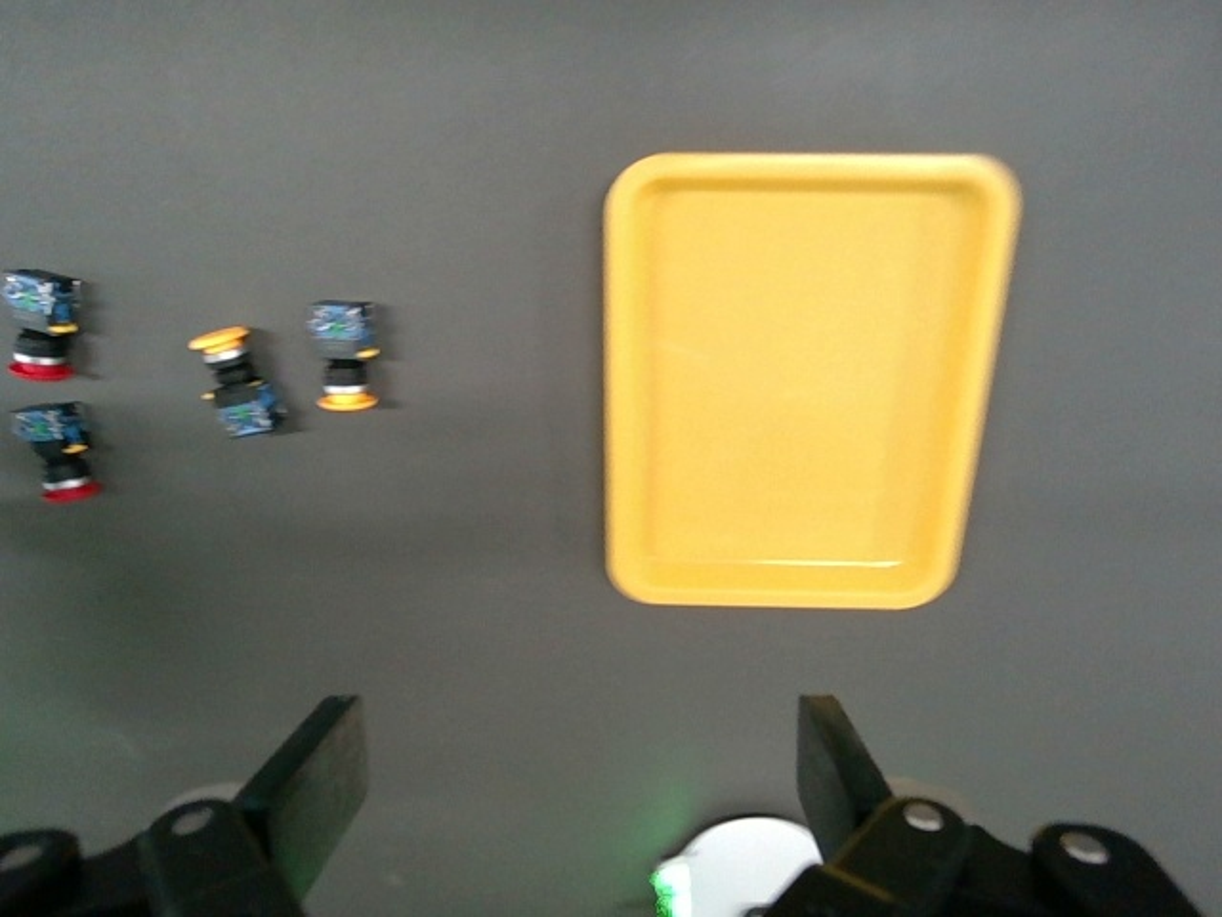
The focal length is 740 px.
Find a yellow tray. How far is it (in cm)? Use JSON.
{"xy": [808, 304], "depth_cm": 52.5}
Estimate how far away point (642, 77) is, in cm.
48.0
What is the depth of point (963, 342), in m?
0.515
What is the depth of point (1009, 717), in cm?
64.3
